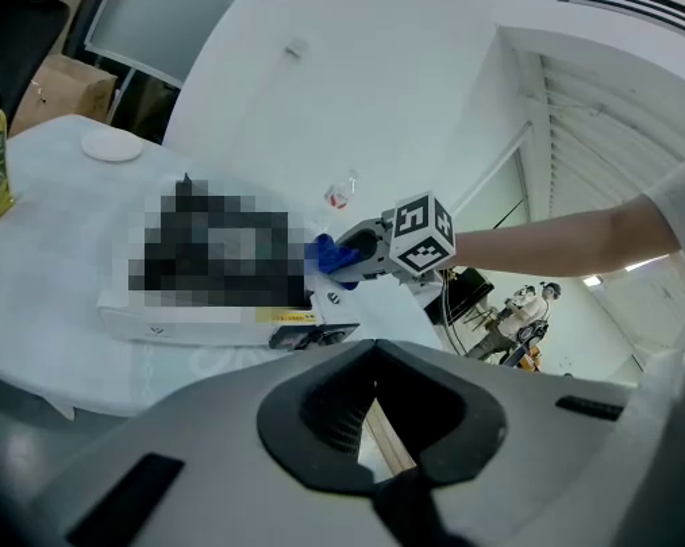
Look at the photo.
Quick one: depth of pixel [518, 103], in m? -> 1.027 m.
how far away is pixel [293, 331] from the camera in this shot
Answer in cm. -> 26.4 cm.
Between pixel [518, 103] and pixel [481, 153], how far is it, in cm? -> 62.8 cm.
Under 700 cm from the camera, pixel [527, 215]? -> Yes.
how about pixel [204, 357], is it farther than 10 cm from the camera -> Yes.
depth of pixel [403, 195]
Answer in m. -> 1.529 m.
